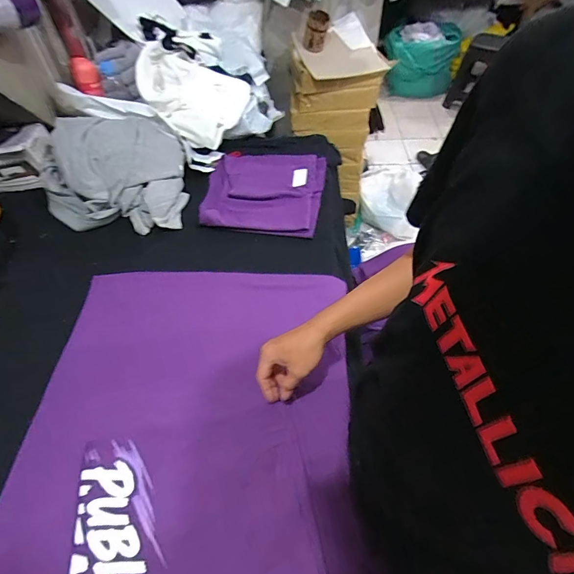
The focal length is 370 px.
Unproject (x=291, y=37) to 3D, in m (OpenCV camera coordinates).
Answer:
(0.018, -0.941, 1.383)

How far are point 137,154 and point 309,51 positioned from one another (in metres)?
0.843

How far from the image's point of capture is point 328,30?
1.340m

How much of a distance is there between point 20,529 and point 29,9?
0.919m

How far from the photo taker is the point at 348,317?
53.0cm

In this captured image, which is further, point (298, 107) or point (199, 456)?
point (298, 107)

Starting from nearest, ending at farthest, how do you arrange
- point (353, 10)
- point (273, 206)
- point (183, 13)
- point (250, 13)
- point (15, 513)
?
point (15, 513)
point (273, 206)
point (183, 13)
point (250, 13)
point (353, 10)

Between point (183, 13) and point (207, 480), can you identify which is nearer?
point (207, 480)

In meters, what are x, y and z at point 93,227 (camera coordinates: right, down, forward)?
(-0.447, -0.139, 0.859)

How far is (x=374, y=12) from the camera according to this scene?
1441mm

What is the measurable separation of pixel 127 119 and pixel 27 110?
21.6cm

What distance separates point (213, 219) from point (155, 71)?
18.49 inches

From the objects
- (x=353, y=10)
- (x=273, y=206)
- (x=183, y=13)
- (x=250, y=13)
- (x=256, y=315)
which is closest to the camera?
(x=256, y=315)

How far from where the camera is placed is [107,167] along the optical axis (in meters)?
0.830

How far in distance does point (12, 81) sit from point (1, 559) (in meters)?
0.872

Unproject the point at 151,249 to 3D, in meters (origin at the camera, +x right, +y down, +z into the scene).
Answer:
(-0.302, -0.085, 0.827)

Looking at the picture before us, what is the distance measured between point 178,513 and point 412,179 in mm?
1760

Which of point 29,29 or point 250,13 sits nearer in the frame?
point 29,29

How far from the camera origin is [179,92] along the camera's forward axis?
3.108 feet

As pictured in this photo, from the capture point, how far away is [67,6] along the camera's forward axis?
864 mm

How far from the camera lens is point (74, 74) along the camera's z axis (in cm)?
92.8

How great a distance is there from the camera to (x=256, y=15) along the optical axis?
4.370 feet

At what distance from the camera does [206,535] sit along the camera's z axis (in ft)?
1.645
